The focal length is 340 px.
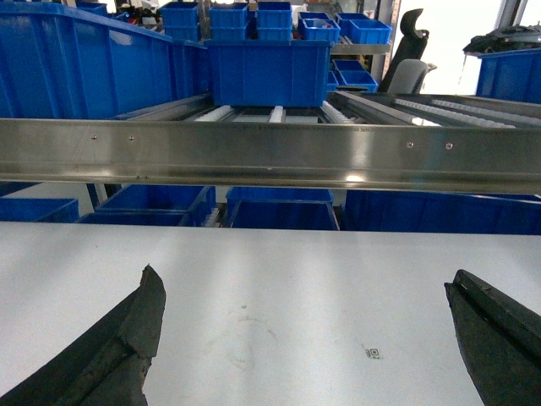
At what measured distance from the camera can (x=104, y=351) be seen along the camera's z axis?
0.249 feet

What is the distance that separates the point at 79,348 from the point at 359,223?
925mm

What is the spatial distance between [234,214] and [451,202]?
64.4cm

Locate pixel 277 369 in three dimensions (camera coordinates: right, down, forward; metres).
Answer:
(0.000, 0.166, 0.356)

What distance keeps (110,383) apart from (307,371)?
312 millimetres

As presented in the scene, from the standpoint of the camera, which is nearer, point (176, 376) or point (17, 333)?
point (176, 376)

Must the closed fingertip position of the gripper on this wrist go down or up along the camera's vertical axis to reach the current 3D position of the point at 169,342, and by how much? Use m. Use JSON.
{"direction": "down", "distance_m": 0.126}

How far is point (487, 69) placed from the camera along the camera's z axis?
3.971 feet

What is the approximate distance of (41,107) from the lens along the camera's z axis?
508 mm

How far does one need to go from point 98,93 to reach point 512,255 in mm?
724

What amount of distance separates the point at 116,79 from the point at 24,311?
41.2 centimetres

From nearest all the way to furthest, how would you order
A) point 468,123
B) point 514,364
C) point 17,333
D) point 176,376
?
1. point 514,364
2. point 176,376
3. point 17,333
4. point 468,123

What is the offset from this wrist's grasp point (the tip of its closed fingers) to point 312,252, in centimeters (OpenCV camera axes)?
(4.5, 4.2, 43.3)

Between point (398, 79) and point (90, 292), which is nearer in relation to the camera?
point (90, 292)

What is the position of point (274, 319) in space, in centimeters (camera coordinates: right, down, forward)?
(-0.4, 13.2, 41.4)

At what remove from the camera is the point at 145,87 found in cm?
75.0

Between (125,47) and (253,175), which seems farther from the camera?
(125,47)

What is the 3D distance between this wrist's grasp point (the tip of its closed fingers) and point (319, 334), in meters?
0.322

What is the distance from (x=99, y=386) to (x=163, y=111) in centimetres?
67.9

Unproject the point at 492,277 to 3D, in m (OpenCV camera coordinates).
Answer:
(0.311, 0.097, 0.491)

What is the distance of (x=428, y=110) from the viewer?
1.019 m

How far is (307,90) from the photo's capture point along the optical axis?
0.946 m

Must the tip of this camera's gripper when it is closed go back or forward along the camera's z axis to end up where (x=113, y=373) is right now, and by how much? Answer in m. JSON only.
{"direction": "back", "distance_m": 0.021}

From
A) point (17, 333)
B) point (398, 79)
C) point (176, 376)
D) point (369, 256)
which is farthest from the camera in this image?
point (398, 79)

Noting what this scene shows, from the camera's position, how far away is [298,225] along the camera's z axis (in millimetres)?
1273

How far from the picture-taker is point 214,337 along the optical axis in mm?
389

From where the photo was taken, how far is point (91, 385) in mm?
74
